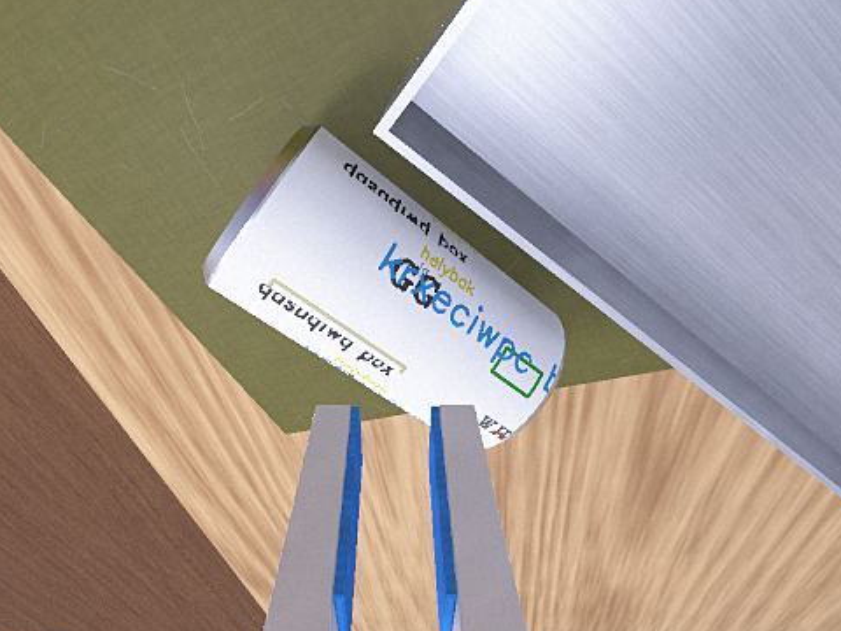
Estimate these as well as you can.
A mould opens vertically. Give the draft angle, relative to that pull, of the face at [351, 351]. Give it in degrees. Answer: 85
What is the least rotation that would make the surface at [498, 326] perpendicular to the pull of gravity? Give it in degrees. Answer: 61
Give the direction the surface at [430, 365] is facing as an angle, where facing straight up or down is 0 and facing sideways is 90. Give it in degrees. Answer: 19
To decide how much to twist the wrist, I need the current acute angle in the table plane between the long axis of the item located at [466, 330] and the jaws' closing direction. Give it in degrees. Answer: 37
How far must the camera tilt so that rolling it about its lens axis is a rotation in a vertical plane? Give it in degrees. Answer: 48
